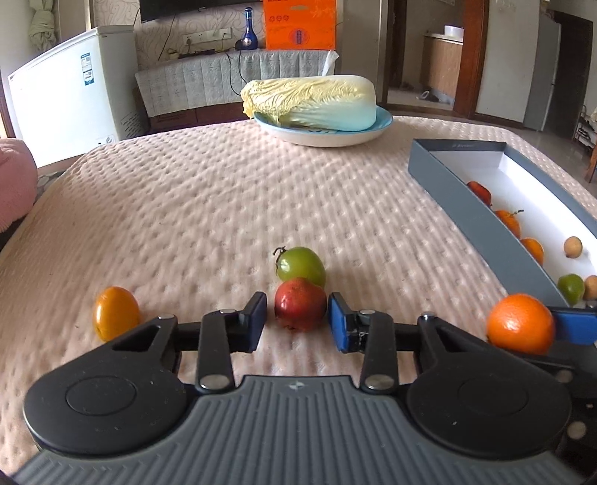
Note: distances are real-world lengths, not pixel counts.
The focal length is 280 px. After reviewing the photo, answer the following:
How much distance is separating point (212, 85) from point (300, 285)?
64.88 inches

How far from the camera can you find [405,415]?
0.160 feet

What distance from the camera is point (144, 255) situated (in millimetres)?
205

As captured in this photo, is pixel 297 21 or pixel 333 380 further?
pixel 297 21

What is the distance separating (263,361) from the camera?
0.144 meters

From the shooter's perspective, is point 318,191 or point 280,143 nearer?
point 318,191

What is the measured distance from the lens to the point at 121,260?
20.0cm

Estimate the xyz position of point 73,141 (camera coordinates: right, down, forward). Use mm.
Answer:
(-1409, -580, 1251)

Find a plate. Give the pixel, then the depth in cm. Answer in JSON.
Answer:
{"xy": [324, 136], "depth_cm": 31.4}

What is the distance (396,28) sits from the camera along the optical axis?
8.105 feet

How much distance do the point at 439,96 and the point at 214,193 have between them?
3.310 meters

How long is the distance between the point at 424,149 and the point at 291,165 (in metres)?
0.149

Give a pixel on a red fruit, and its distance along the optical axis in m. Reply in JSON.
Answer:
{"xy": [300, 309], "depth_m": 0.145}

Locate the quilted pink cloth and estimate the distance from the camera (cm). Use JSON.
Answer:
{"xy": [205, 194], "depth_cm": 27.1}

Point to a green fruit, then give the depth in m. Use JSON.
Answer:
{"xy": [301, 265], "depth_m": 0.168}

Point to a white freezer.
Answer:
[71,93]

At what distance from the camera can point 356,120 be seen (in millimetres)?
353

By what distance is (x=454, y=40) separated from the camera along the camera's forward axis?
203.6 cm

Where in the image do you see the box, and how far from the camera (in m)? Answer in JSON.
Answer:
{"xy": [447, 179], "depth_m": 0.233}

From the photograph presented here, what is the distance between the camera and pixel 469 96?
2.008m

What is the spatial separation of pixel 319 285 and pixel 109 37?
70.74 inches

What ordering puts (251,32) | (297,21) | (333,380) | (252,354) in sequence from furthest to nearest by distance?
(251,32)
(297,21)
(252,354)
(333,380)

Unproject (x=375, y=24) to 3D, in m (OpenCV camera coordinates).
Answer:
(0.567, -1.530, 1.546)
